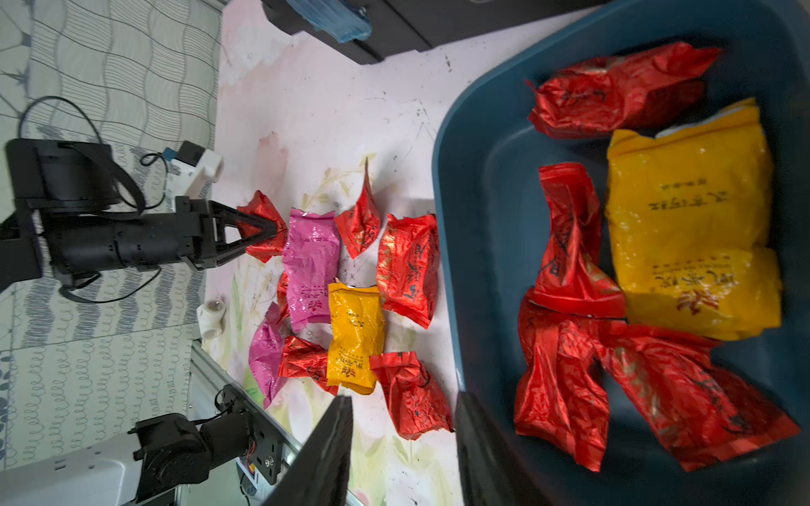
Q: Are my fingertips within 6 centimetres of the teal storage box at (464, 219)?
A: Nope.
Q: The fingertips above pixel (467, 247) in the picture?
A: Nope.
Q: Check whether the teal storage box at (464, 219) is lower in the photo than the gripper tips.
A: Nope.
